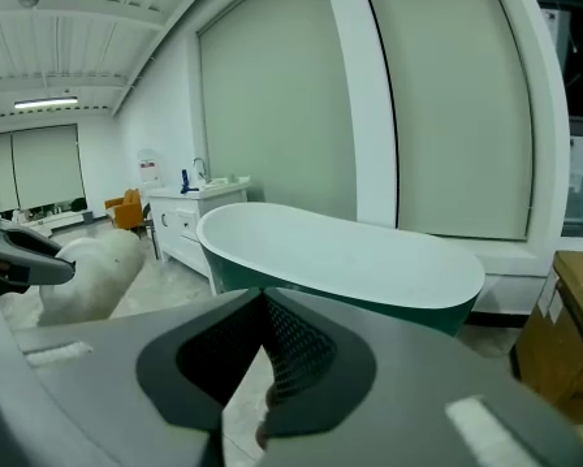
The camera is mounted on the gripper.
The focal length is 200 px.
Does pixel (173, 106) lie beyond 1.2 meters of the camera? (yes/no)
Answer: yes
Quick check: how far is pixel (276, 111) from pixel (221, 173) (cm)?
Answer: 84.4 centimeters
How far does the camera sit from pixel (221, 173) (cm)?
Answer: 176.6 centimeters
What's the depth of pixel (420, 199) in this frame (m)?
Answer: 1.003 meters
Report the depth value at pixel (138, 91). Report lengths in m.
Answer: 2.095 meters
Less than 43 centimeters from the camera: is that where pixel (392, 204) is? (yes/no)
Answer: no
